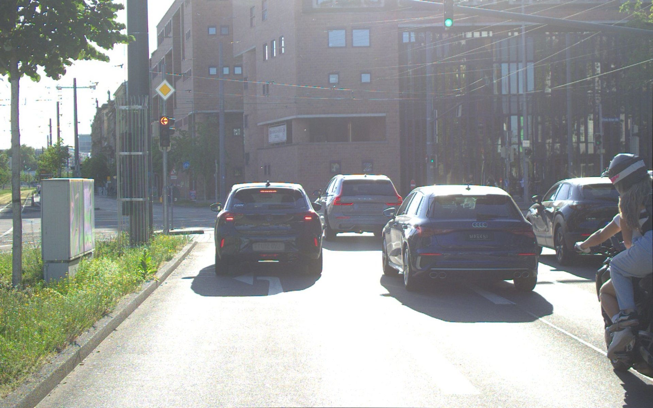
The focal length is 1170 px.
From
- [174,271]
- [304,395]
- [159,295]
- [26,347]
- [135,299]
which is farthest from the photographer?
[174,271]

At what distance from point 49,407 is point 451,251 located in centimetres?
792

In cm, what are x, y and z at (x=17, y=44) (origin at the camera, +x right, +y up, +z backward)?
(-339, 171, -1286)

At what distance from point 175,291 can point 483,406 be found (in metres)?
8.30

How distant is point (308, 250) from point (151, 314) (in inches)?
208

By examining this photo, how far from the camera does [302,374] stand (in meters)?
9.08

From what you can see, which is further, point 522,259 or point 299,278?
point 299,278

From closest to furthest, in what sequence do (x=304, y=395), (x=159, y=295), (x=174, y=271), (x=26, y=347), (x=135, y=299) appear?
(x=304, y=395) → (x=26, y=347) → (x=135, y=299) → (x=159, y=295) → (x=174, y=271)

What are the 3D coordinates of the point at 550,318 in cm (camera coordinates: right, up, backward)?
(248, -130, -1279)

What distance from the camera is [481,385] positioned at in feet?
29.0

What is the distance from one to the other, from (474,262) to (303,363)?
5534 mm

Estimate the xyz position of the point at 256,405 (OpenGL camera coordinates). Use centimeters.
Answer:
(-46, -138, -786)

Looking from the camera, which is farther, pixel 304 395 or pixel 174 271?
pixel 174 271

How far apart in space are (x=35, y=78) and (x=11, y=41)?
51 centimetres

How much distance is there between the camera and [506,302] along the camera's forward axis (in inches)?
569

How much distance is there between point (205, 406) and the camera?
783 cm

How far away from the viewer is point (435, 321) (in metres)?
12.5

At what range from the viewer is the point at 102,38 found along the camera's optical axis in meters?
13.4

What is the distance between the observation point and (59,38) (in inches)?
524

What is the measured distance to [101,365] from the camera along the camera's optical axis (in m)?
9.59

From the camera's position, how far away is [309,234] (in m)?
18.1

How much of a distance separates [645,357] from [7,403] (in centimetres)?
432

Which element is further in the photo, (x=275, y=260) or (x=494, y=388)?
(x=275, y=260)
